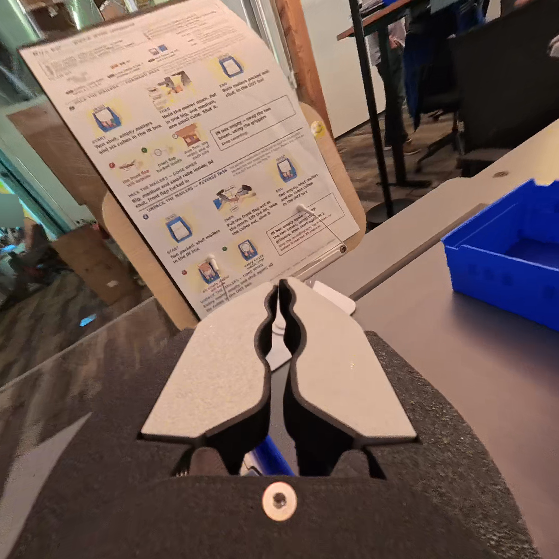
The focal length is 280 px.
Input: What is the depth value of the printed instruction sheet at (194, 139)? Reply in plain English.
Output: The range from the camera to the printed instruction sheet at (194, 139) is 389 millimeters.
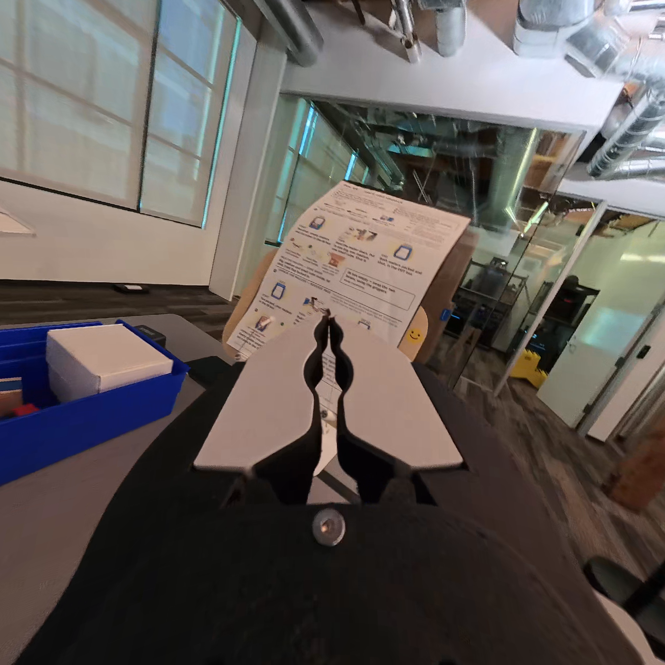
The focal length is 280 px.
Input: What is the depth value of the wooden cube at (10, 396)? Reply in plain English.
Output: The range from the camera to the wooden cube at (10, 396) is 394 millimeters.
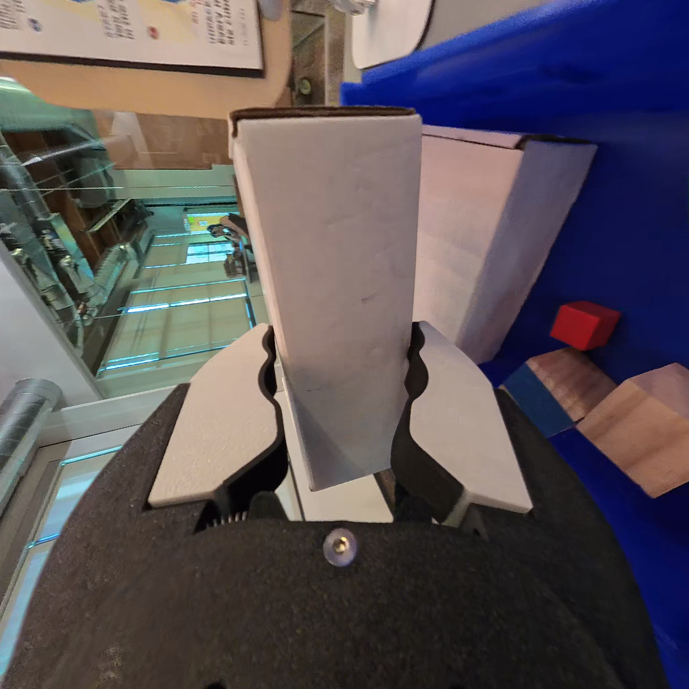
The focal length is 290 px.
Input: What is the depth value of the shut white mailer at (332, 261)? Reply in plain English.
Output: The range from the camera to the shut white mailer at (332, 261) is 94 millimeters.
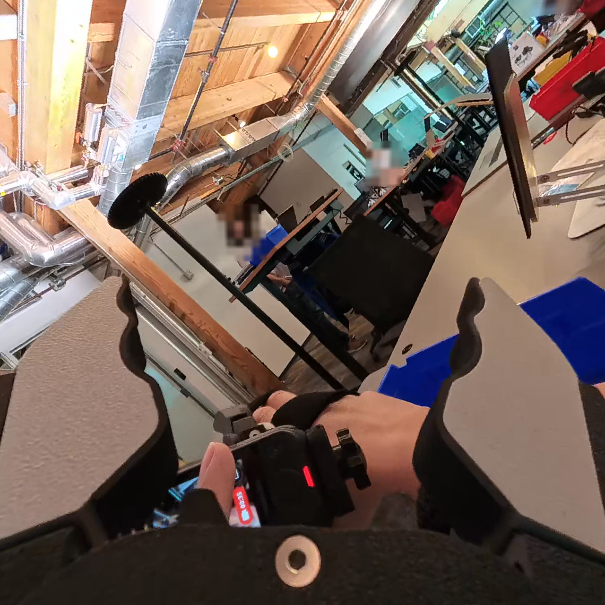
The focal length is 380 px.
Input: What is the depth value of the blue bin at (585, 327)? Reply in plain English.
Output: The range from the camera to the blue bin at (585, 327) is 387 millimeters.
